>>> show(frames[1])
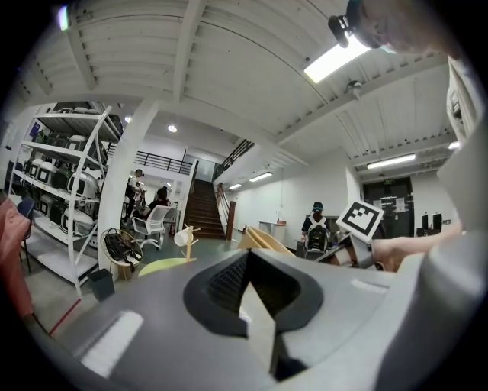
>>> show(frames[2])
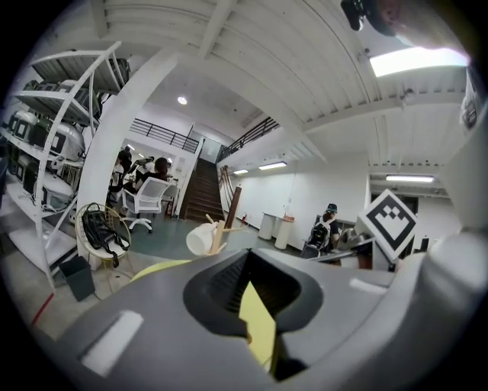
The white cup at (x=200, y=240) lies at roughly thirty-four centimetres from the camera.
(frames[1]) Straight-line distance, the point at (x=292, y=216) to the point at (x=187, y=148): seven hundred fifty-eight centimetres.
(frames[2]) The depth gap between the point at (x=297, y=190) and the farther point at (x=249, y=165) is one hundred sixty-seven centimetres.
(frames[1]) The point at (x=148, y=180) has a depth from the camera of five hundred fifty-two centimetres.
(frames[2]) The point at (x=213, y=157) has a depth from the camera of seven hundred thirty-two centimetres.
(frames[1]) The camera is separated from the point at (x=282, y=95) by one hundred thirty-three centimetres.
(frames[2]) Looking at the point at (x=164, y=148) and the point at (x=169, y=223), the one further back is the point at (x=164, y=148).
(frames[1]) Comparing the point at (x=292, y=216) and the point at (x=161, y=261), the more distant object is the point at (x=292, y=216).
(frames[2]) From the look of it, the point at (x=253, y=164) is four hundred sixty-five centimetres from the camera.
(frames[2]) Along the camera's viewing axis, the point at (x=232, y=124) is six hundred twenty-three centimetres out.
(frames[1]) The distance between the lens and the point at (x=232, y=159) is five hundred forty-one centimetres.
